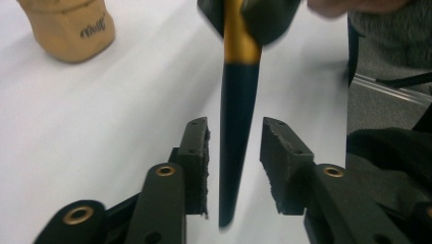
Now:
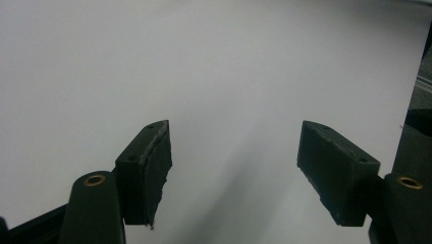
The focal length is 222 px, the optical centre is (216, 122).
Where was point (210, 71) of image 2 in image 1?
[120, 185]
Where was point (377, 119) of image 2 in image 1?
hidden
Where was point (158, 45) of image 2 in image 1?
[50, 157]
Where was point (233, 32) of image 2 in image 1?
[147, 116]
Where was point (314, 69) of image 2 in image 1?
hidden
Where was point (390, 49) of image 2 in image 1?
[317, 103]
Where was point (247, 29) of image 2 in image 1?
[163, 109]
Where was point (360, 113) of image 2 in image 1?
hidden
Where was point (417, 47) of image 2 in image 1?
[340, 95]
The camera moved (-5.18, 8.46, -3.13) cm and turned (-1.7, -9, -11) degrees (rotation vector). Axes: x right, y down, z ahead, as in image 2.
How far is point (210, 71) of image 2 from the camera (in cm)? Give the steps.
Same point in image 1: (120, 185)
Lens distortion: small
With the camera's turn undone = (120, 185) rotated by (1.7, 9, 11) degrees = (151, 160)
Parallax in y = 160 - 71 = 89 px
Pixels from centre = 160 - 122 = 38 px
Depth = (focal length × move down - pixels from centre × move ahead) / parallax = (222 × 8.46 - 38 × (-3.13)) / 89 = (1878.12 - (-118.94)) / 89 = 1997.06 / 89 = 22.4 cm
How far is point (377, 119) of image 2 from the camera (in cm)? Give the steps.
Same point in image 1: hidden, so can't triangulate
Estimated depth ≈ 20.5 cm
